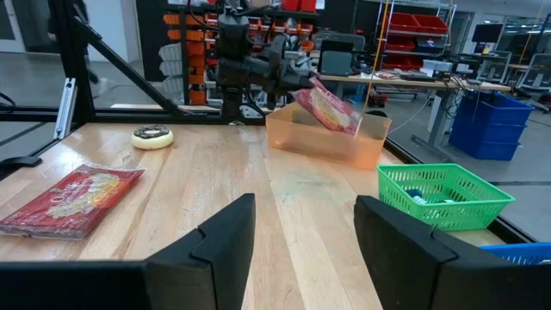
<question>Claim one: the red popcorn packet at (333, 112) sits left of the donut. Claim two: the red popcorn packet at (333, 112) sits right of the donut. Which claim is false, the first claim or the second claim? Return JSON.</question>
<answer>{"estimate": "the first claim"}</answer>
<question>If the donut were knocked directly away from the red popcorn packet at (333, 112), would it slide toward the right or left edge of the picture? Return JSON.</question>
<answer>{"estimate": "left"}</answer>
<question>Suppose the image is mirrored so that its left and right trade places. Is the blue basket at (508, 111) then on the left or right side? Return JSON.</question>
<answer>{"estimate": "left"}</answer>
